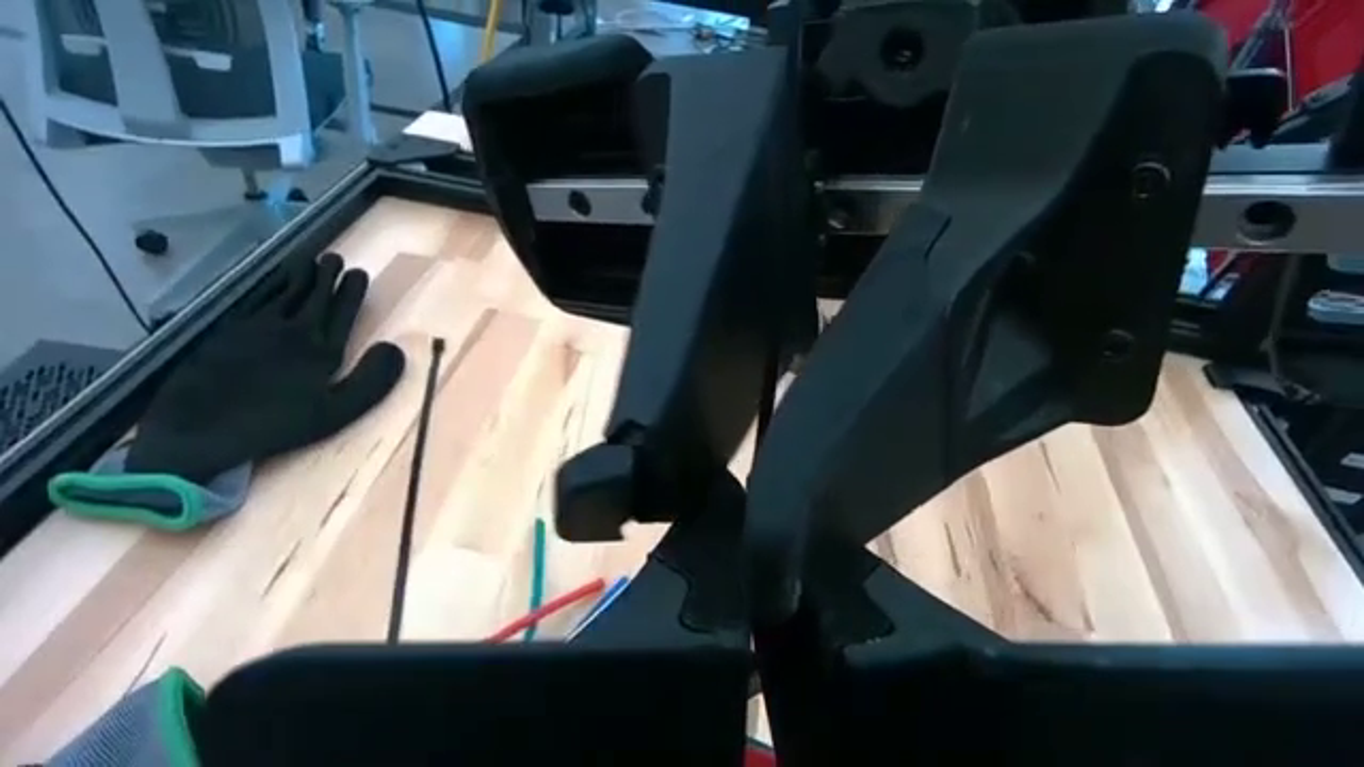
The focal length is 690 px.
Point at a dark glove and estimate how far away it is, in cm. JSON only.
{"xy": [248, 403], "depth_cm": 38.2}
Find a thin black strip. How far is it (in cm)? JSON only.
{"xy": [437, 341], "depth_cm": 46.4}
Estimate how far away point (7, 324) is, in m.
1.577
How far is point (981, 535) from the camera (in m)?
0.405
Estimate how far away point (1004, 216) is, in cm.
8.5
